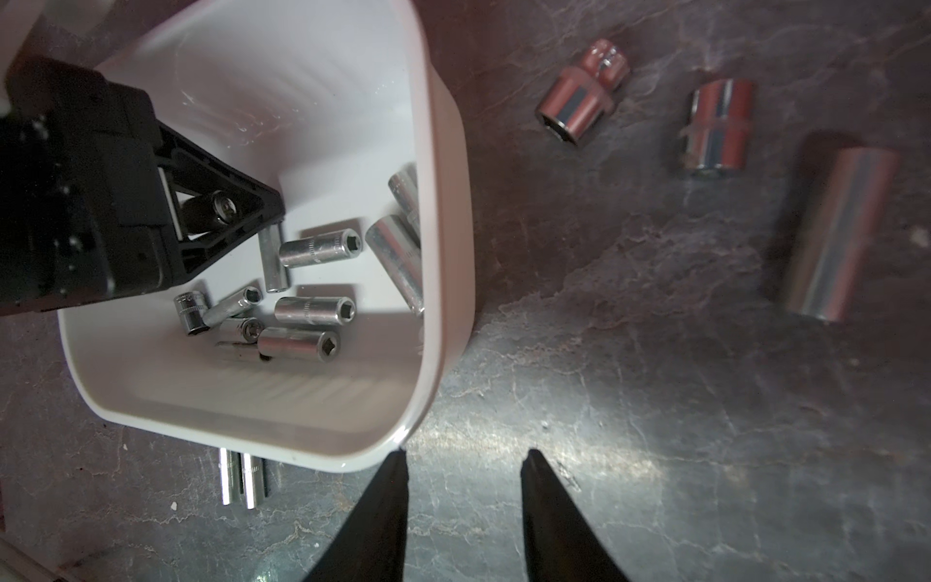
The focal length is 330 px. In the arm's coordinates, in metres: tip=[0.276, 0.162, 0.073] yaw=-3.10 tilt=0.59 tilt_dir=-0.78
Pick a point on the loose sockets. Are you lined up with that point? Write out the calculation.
Loose sockets: pixel (314, 309)
Spot straight below the gripper: (518, 397)
Offset right in the image ≈ -0.113 m
Offset up in the image ≈ 0.035 m
Image right, in the arm's axes = (cos(yaw), sin(yaw)) = (cos(-3.10), sin(-3.10)) = (-0.999, -0.042)
Image up, in the arm's axes = (-sin(yaw), cos(yaw)) = (0.042, -0.999)
Move = offset right × image right + offset up × image up = -0.113 × (-0.999, -0.042) + 0.035 × (0.042, -0.999) = (0.114, -0.030) m
Target = tip + move = (0.276, 0.162) + (0.114, -0.030) = (0.390, 0.132) m
Distance to move = √(0.114² + (-0.030)²) = 0.118 m
Lined up (within 0.02 m)? 0.118 ≥ 0.02, so no
